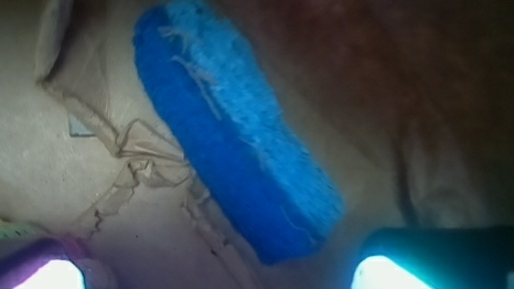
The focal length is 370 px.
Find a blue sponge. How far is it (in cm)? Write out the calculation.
Position in the image: (206, 85)
Endpoints: (160, 6), (308, 254)
Apparent size = sqrt((308 - 160)**2 + (254 - 6)**2) = 289 px
Real size ~ 6.9 cm
Depth = focal length * real size / apparent size = 370 * 6.9 / 289 = 8.8 cm
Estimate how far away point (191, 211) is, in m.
0.11
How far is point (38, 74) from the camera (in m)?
0.09
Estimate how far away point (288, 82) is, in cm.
11.4
